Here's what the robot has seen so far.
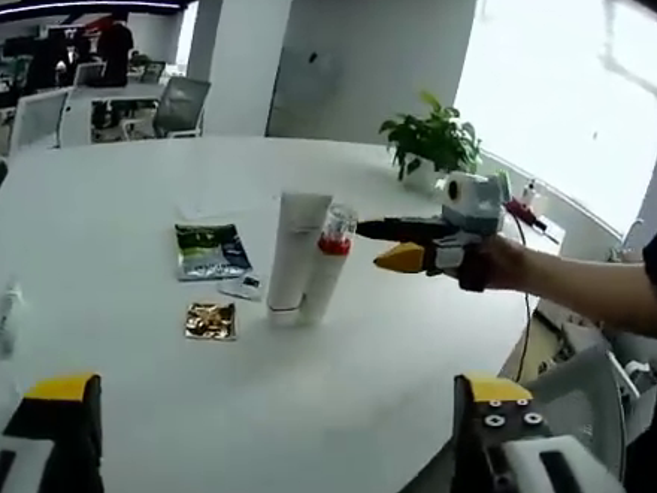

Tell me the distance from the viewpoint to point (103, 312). 32.6 cm
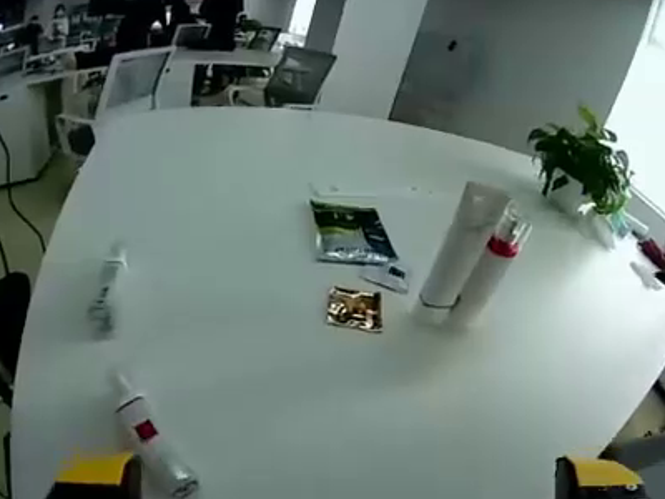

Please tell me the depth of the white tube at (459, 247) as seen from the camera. 34.3 cm
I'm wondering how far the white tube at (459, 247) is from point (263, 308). 22.0 cm
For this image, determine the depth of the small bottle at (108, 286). 31.4 cm
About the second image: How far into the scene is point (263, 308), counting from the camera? 37.8 cm
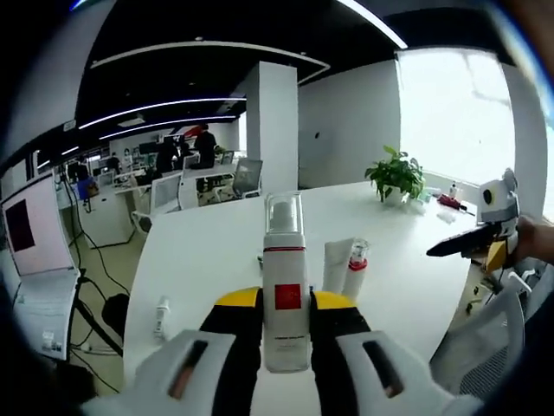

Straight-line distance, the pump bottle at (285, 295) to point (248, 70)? 372.2 cm
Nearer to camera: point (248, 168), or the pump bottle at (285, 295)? the pump bottle at (285, 295)
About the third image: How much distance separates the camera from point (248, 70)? 267.7 cm
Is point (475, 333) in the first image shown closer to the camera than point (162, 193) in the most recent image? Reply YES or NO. YES
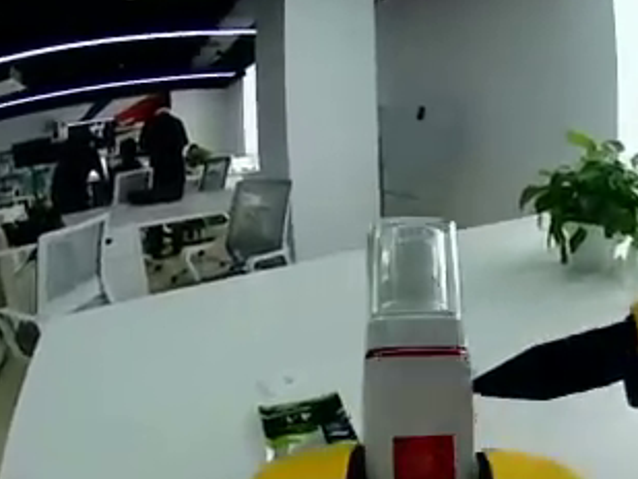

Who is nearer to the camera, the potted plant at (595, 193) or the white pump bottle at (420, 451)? the white pump bottle
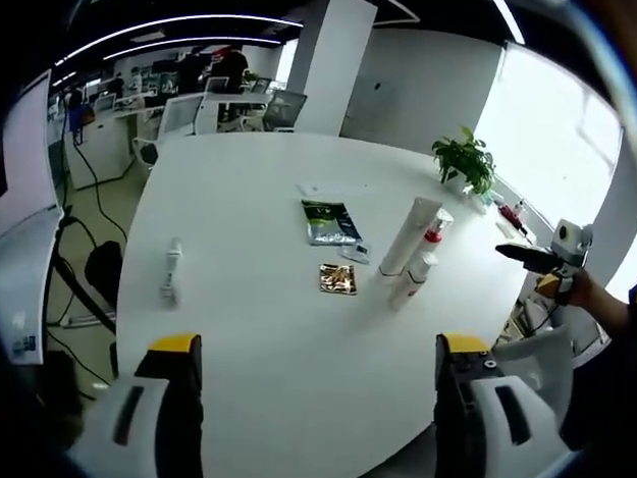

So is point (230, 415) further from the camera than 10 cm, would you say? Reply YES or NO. YES
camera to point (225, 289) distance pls 30.9 cm
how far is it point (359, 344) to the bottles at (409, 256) 16.8 cm
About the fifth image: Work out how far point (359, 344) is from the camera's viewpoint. 29.0 cm
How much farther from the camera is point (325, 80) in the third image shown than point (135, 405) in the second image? 262.7 cm
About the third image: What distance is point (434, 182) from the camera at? 167.0 cm
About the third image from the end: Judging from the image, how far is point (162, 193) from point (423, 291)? 190.7 cm
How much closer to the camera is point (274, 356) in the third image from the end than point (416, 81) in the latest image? 207.6 cm
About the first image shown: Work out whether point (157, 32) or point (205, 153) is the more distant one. point (157, 32)
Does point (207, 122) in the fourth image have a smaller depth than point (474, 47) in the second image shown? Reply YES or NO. NO
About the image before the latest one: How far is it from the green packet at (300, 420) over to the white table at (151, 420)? 22.8 cm
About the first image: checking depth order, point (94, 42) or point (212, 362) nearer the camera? point (212, 362)
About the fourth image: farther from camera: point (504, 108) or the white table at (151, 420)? point (504, 108)
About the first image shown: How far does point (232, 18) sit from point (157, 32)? 323.6 cm
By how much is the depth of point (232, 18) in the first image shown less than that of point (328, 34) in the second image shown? 37.3 cm
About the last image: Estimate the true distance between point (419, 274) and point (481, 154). 98.1 cm
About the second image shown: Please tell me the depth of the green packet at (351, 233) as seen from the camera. 52.7 cm
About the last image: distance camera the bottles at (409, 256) 34.2 cm
